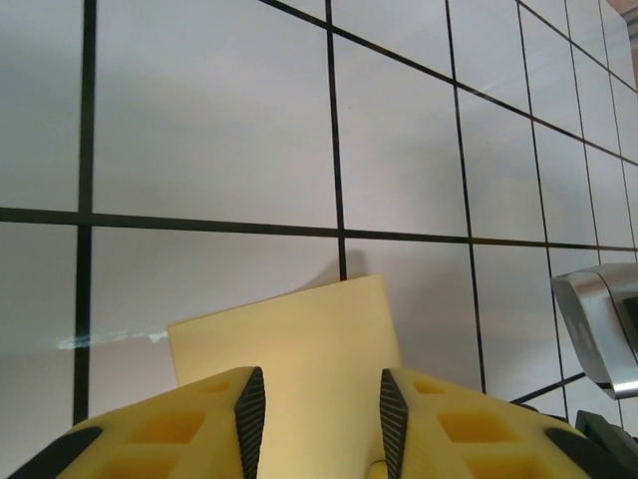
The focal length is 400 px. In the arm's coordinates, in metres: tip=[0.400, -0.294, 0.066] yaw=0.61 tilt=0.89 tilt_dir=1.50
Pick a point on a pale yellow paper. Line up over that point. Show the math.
Pale yellow paper: pixel (322, 343)
Going straight down, the gripper lands at: (224, 363)
Error right in the picture: about 0.042 m
Error up in the picture: about 0.005 m
Picture right, in the arm's axes = (cos(yaw), sin(yaw)) = (cos(0.61), sin(0.61)) = (0.820, 0.573)
Picture up, in the arm's axes = (-sin(yaw), cos(yaw)) = (-0.573, 0.820)
Move = error right * picture right + error up * picture up = 0.042 * (0.820, 0.573) + 0.005 * (-0.573, 0.820) = (0.032, 0.028) m
Goal = tip + move = (0.400, -0.294) + (0.032, 0.028) = (0.432, -0.266) m
Length of the move = sqrt(0.032^2 + 0.028^2) = 0.043 m
Already lined up (within 0.02 m)? 0.043 >= 0.02, so no
